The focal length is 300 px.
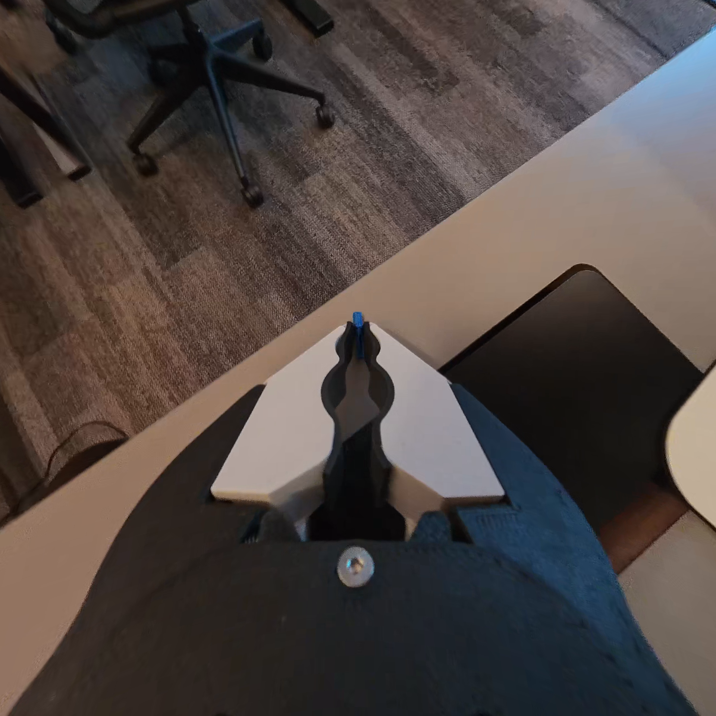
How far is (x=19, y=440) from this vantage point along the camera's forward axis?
0.851 m

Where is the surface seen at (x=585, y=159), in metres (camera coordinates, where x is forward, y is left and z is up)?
(0.173, -0.131, 0.114)

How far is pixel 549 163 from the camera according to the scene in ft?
0.567

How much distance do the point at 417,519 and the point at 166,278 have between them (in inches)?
43.21

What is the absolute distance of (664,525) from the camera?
134 mm

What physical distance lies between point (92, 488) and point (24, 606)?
0.174 feet

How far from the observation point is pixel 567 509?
0.200ft

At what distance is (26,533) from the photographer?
13.8cm

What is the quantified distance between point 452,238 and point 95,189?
4.481 ft

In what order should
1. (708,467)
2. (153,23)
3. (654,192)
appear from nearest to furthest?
(708,467)
(654,192)
(153,23)

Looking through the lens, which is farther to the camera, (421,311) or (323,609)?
(421,311)

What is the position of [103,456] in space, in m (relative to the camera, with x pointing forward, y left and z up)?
(0.570, 0.483, -0.187)

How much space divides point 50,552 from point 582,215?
31.3 centimetres

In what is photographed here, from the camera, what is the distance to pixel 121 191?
3.317 ft

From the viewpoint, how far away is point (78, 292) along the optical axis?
0.940 meters

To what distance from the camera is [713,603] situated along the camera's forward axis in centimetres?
12.7

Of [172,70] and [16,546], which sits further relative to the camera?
[172,70]
